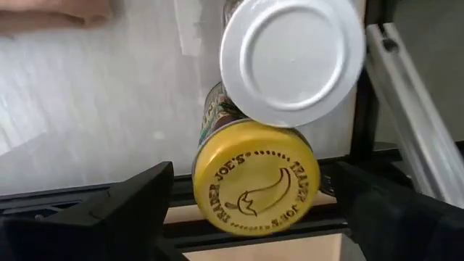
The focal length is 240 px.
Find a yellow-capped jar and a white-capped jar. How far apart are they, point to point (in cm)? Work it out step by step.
Yellow-capped jar: pixel (252, 178), depth ≈ 9.4 cm
White-capped jar: pixel (291, 60), depth ≈ 8.2 cm
Difference across the image ≈ 4.5 cm
Depth difference = 9.4 - 8.2 = 1.2 cm
Distance = sqrt(difference across the image^2 + depth difference^2) = sqrt(4.5^2 + 1.2^2) = 4.7 cm
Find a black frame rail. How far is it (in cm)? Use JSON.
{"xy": [365, 119], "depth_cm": 20.1}
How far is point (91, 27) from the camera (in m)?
0.161
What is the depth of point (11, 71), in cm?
16.8
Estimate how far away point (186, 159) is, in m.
0.208
